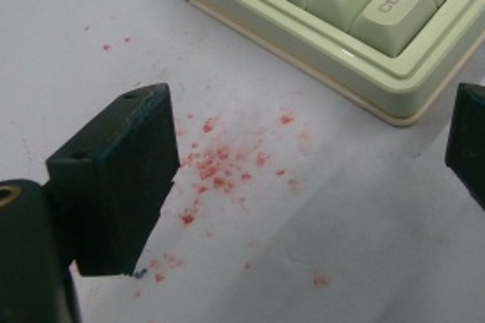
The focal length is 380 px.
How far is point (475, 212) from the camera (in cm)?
11.1
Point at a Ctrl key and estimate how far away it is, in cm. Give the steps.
Location: (401, 9)
Edges: (374, 0), (414, 34)
Size in the image = √((414 - 374)² + (34 - 0)²) = 52 px
Real size ≈ 1.6 cm
Distance from the camera = focal length · real size / size in the image = 380 · 1.6 / 52 = 11.7 cm
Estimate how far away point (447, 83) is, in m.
0.129
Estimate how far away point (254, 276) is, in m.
0.121
